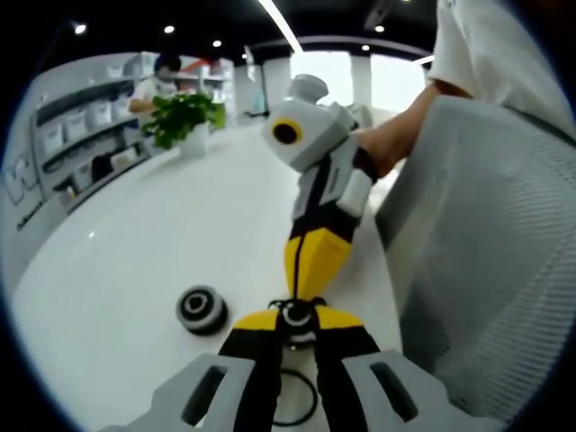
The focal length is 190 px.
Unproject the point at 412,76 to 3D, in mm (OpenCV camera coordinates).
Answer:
(3178, -3811, 3236)

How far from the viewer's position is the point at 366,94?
12.786 ft

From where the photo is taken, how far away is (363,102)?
13.275 feet

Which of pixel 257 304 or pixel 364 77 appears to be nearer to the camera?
pixel 257 304

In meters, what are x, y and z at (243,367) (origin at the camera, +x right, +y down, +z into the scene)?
(-0.017, 0.051, 0.051)

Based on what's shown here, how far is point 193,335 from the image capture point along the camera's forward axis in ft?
0.40

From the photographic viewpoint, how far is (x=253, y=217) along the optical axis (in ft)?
0.86

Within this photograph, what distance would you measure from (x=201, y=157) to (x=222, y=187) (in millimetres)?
393

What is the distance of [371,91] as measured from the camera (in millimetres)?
3826

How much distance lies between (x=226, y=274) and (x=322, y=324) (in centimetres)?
12.0

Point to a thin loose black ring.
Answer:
(294, 400)

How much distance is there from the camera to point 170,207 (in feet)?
1.03

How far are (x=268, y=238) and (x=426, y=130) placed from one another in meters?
0.23

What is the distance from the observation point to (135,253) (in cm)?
20.6

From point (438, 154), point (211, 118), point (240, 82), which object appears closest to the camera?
point (438, 154)

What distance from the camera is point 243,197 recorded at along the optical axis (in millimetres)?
318

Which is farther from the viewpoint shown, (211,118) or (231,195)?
(211,118)

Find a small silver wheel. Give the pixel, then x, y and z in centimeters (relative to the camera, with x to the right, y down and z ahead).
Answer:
(297,317), at (0.3, 6.5, 11.7)

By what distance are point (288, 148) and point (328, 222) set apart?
87 mm
